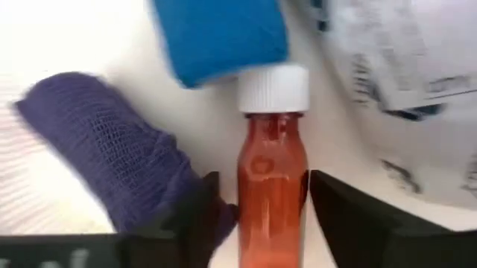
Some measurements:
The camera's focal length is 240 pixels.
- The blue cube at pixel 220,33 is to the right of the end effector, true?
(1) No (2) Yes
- 1
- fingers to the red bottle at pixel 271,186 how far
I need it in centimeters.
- 1.9 centimeters
